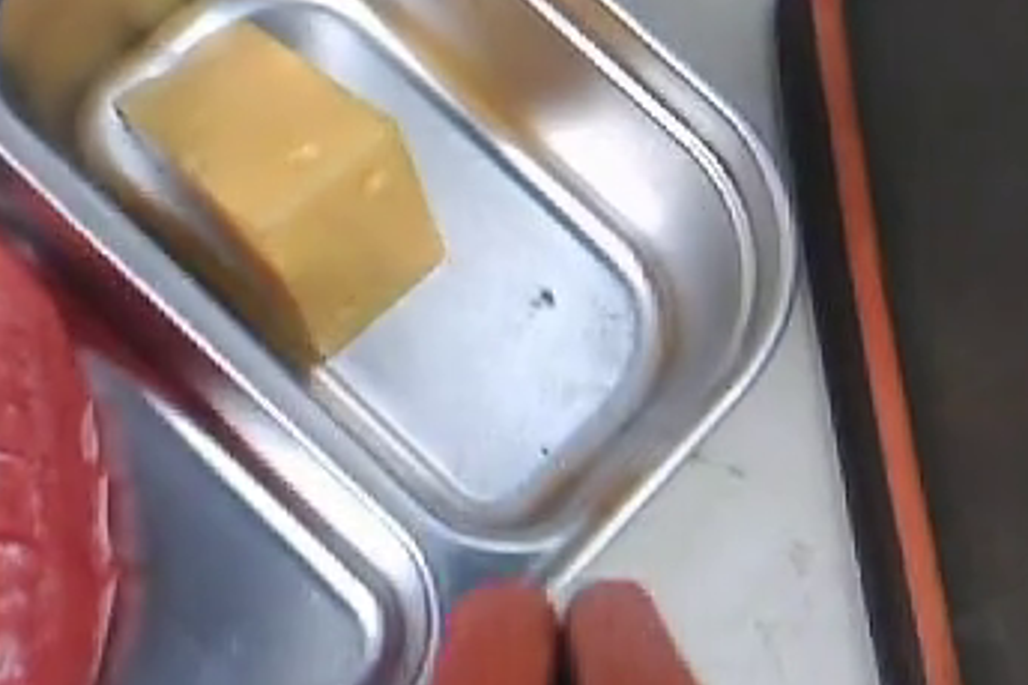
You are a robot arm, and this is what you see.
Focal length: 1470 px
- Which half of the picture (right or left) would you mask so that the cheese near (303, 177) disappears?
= left
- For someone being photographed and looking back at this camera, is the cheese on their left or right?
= right
